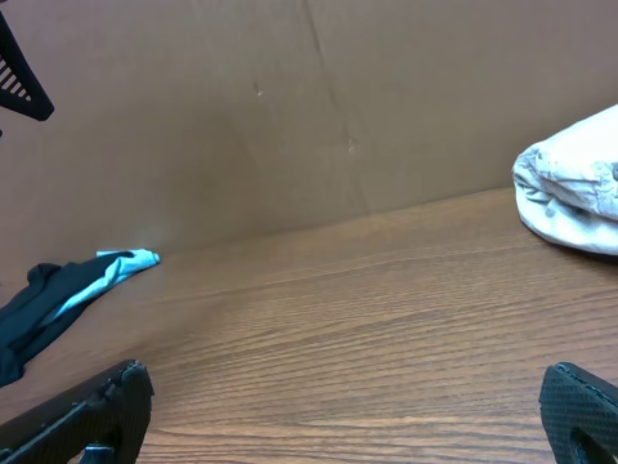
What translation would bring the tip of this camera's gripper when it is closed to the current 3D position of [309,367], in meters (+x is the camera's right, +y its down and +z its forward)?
(-0.007, 0.091, 0.292)

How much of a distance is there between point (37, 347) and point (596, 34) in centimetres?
82.5

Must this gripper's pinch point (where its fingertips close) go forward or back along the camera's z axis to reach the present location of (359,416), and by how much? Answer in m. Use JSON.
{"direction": "forward", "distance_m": 0.224}

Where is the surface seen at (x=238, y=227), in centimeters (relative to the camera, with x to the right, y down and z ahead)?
(-11.7, -0.8, 72.3)

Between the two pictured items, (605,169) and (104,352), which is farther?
(104,352)

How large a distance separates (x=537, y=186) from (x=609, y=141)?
4.40 inches

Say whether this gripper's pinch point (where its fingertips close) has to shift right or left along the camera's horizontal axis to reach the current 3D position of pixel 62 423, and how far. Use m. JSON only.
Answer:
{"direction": "left", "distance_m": 0.047}

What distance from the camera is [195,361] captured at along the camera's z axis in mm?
460

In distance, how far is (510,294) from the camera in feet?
1.249

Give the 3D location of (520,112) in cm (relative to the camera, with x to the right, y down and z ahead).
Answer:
(28.0, -15.8, 52.8)

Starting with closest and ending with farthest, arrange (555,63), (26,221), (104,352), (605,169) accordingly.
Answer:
1. (605,169)
2. (555,63)
3. (104,352)
4. (26,221)

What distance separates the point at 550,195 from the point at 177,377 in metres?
0.450

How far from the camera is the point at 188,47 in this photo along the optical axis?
0.576m

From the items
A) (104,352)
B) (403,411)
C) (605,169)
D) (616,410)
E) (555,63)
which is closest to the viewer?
(616,410)

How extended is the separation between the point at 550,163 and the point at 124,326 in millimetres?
568

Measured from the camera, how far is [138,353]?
51.2 centimetres

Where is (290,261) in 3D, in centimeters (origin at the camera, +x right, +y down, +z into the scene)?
(-2.5, 4.1, 59.9)

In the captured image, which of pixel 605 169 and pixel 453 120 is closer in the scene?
pixel 605 169

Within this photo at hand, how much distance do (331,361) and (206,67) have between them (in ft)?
1.412

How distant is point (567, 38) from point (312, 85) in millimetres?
322

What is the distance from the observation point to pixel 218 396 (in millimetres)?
397

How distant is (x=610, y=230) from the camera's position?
34.2cm

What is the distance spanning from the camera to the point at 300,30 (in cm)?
53.3

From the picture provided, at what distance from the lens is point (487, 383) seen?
0.997ft

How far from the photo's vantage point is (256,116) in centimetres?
60.9

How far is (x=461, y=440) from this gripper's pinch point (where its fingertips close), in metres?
0.227
